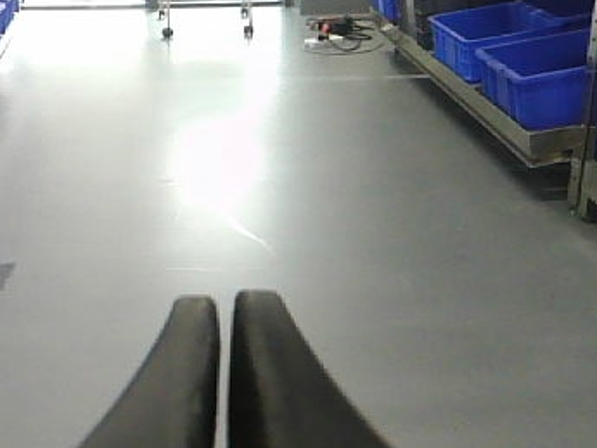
Query: Say how much deeper the surface at <4, 99> sits than the surface at <494, 289>.
Result: 1.33 metres.
Query: Camera-to-surface at <104, 251> range?
Result: 2.22 metres.
Query: Are the camera and the surface at <554, 52> separated by more than 1.5 metres? (Y/N)
Result: Y.
Query: The surface at <104, 121> is how far from the camera?
Result: 3.16 metres.
